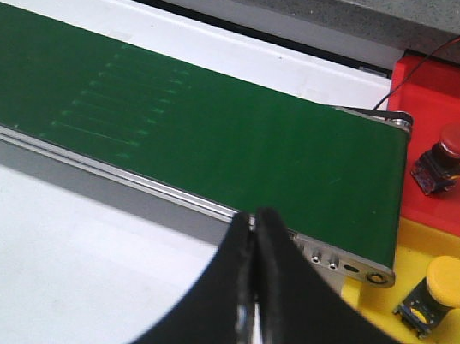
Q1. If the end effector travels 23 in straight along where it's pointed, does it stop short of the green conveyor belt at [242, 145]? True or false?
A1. false

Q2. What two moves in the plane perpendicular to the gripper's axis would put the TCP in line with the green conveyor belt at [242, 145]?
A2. left: 0.012 m, then down: 0.077 m

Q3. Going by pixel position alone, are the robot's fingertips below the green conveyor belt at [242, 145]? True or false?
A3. true

